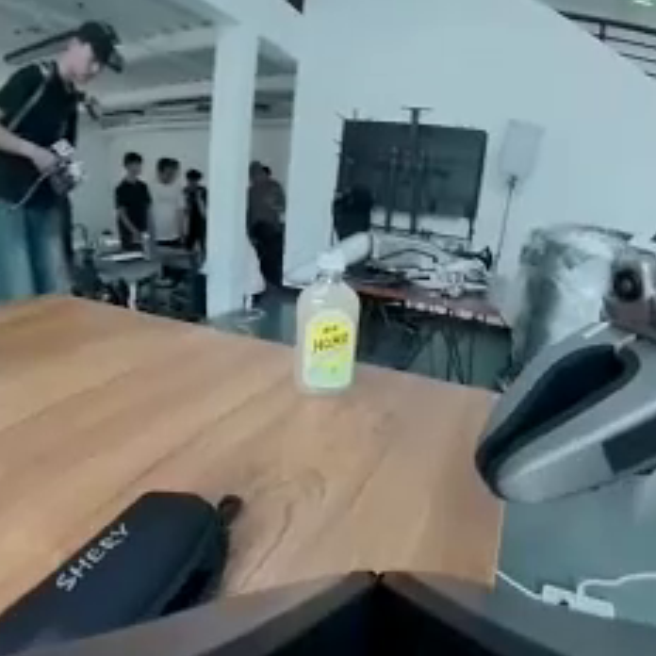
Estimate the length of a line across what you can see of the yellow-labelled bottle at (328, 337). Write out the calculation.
True size ~ 16.1 cm
Opposite edges: (328, 255), (328, 391)
Apparent size = 391 - 255 = 136 px
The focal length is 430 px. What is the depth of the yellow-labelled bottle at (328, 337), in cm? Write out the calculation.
Depth = focal length * true size / apparent size = 430 * 16.1 / 136 = 50.9 cm
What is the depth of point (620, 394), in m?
0.175
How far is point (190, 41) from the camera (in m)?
3.079
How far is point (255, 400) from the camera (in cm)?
49.1
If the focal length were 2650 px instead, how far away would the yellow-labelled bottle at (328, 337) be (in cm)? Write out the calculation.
Depth = focal length * true size / apparent size = 2650 * 16.1 / 136 = 313.7 cm
